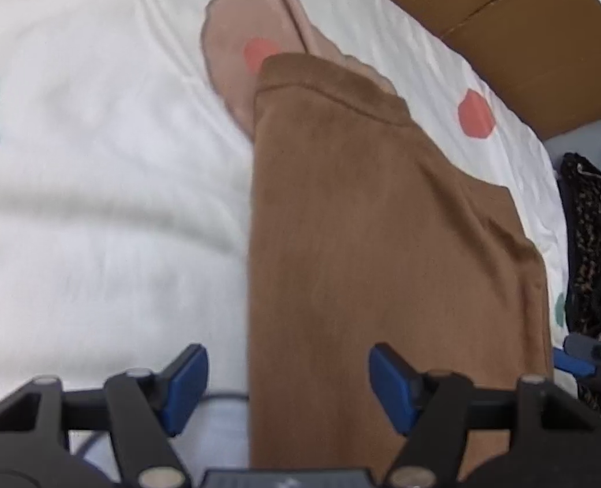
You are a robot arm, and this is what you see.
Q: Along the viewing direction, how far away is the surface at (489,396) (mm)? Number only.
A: 89
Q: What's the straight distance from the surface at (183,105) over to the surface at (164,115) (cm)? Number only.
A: 1.3
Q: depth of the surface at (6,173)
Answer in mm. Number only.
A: 139
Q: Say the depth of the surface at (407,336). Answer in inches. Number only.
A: 9.1
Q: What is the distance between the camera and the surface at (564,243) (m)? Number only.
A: 0.458
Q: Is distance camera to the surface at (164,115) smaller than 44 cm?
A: yes
